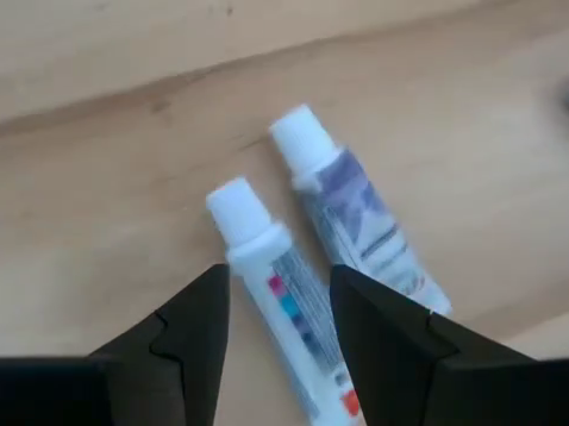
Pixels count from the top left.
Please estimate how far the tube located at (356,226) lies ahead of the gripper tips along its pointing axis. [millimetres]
Around 27 mm to go.
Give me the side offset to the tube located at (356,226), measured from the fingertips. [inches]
It comes to 1.1 in right.
